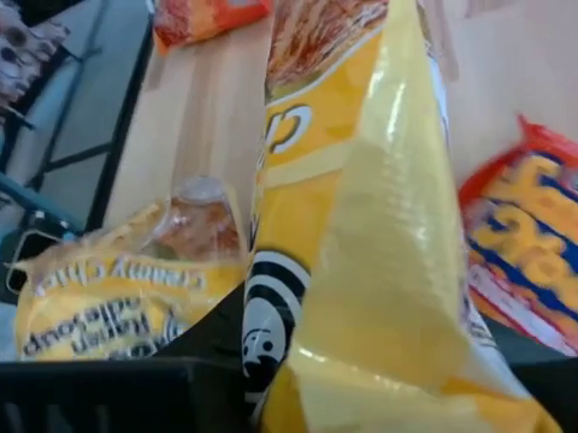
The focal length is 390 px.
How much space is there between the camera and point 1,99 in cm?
216.7

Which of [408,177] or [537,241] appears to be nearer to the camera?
[408,177]

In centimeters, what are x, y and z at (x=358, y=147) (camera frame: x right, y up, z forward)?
(1.1, 1.1, 6.2)

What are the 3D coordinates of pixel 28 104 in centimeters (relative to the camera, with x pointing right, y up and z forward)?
(-147.3, 63.7, 227.2)

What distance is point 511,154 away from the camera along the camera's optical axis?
16.2cm

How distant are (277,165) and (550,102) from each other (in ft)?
0.61

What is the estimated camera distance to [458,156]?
20.2cm

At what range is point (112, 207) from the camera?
0.31 meters

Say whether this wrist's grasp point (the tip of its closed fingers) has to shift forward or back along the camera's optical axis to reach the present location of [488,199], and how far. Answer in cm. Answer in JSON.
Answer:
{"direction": "forward", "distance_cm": 4.6}

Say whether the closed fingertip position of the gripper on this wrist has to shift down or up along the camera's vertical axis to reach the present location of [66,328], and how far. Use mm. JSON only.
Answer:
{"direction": "down", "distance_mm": 28}

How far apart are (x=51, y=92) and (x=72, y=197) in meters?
0.91

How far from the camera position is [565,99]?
0.19 m

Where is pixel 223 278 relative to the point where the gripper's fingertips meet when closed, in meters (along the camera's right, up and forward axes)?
(-0.044, -0.008, 0.069)

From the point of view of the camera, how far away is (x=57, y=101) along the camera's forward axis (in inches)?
93.56

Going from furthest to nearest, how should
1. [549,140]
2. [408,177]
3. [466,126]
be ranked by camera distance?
[466,126] > [549,140] > [408,177]

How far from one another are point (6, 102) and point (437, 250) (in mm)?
2712

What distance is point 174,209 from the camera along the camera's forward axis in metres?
0.19

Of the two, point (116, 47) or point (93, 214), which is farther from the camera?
point (116, 47)

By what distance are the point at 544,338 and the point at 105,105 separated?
7.659ft

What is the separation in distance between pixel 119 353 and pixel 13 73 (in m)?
2.60

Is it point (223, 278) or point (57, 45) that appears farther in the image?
point (57, 45)

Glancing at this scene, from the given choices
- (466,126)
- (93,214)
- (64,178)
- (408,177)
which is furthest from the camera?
(64,178)

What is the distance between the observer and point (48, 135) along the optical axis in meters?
2.25

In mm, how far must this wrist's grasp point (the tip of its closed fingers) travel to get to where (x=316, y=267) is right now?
52

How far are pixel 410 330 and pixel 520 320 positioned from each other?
3.71 inches

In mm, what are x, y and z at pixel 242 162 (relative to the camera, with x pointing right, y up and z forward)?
(-31, 36, 270)

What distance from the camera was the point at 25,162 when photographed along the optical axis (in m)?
2.22
